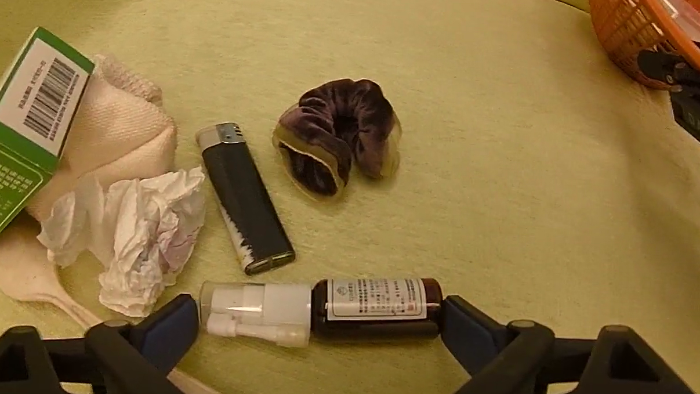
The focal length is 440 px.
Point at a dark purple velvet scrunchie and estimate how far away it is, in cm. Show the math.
Pixel: (340, 143)
Edge pixels: (282, 157), (396, 117)
Size in pixels = sqrt((396 - 282)^2 + (157 - 117)^2) = 121 px
Real size ≈ 5.4 cm
Depth = focal length * real size / size in pixels = 440 * 5.4 / 121 = 19.6 cm
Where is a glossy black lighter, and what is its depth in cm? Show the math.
Pixel: (245, 198)
Edge pixels: (220, 206), (266, 188)
Size in pixels = sqrt((266 - 220)^2 + (206 - 188)^2) = 49 px
Real size ≈ 2.1 cm
Depth = focal length * real size / size in pixels = 440 * 2.1 / 49 = 18.9 cm
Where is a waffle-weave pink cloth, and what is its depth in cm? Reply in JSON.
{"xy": [123, 134], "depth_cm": 15.0}
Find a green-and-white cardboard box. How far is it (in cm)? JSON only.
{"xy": [13, 146], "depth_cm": 10.5}
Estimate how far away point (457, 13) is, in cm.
32.1
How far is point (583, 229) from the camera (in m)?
0.199
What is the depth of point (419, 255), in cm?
18.4
